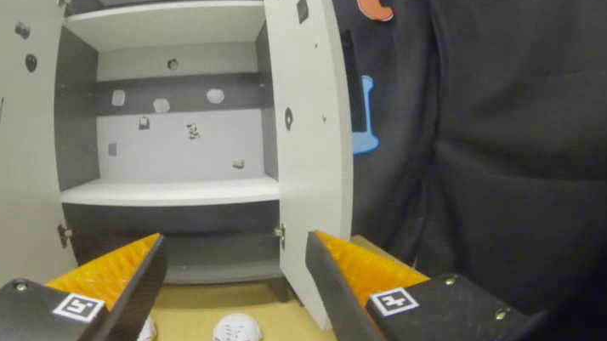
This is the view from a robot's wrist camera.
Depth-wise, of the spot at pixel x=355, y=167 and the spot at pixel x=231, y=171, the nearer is the spot at pixel x=231, y=171.
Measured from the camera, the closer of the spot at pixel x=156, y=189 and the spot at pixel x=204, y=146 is the spot at pixel x=156, y=189.
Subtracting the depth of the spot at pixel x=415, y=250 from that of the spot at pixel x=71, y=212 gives -80.1 cm.
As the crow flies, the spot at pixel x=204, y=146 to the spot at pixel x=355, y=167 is 57.1 cm.
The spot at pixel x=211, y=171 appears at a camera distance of 76.1 cm.
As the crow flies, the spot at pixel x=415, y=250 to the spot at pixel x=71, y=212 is 137.6 cm.
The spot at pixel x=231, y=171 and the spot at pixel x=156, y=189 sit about 26.2 cm from each other.
